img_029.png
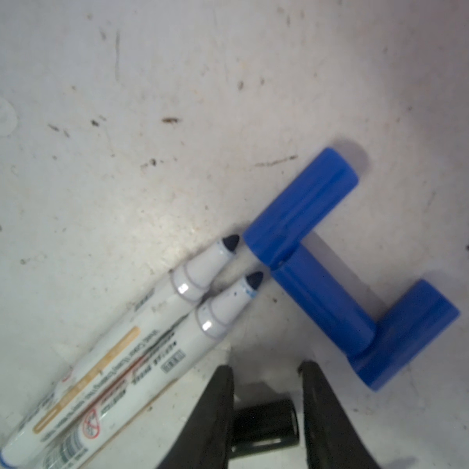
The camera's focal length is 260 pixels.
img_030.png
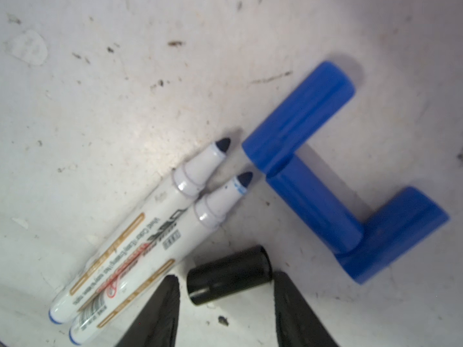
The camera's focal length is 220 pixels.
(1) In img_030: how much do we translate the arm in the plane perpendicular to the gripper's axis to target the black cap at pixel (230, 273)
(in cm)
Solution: Right 0.4 cm; up 0.8 cm
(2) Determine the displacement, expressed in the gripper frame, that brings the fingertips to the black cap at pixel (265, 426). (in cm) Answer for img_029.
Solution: Right 0.1 cm; down 1.4 cm; back 0.8 cm
